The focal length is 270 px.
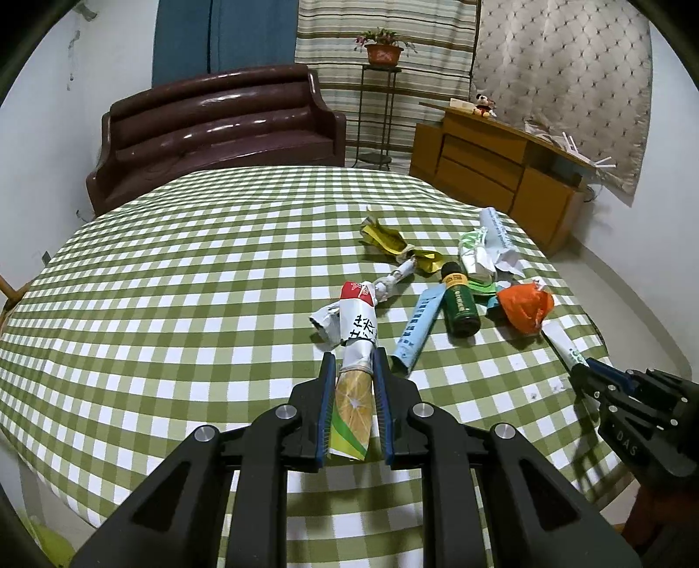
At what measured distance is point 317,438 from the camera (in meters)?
0.07

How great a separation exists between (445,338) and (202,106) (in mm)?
2268

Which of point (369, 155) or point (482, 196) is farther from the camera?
point (369, 155)

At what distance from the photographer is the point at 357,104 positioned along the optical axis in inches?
74.53

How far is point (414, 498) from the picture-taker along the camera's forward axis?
10.6cm

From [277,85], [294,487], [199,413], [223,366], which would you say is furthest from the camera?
[277,85]

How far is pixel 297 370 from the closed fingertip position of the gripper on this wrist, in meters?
0.05

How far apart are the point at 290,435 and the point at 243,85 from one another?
2.42 meters

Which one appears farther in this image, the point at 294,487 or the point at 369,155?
the point at 369,155

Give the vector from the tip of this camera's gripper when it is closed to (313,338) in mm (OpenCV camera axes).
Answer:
(-27, -4, 50)

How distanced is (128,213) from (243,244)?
31.3 centimetres

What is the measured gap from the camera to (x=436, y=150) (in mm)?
1736

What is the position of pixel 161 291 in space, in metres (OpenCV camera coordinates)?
(-0.177, -0.002, 0.203)

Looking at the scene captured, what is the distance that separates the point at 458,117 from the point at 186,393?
1955 mm

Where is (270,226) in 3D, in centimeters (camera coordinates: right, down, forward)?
(-9.3, -7.5, 28.5)

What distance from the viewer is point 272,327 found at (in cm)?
18.5

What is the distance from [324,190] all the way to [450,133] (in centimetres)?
164.8

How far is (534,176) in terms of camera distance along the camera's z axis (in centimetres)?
116.6

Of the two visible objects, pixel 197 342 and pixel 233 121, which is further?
pixel 233 121

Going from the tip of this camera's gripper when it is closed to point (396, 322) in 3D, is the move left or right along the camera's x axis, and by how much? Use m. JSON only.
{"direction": "right", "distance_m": 0.032}

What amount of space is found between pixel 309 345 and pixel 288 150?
1764 millimetres

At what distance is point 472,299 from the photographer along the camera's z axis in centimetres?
18.5

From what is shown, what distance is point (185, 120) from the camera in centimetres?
141.7

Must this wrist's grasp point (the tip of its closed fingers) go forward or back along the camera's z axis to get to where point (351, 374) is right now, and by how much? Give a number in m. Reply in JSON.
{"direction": "back", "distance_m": 0.021}

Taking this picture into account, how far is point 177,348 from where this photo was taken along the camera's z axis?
0.16 metres

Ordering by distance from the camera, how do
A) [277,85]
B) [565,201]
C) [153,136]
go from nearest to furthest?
[565,201], [153,136], [277,85]

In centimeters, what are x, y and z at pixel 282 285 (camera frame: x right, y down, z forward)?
(-5.8, -0.7, 21.8)
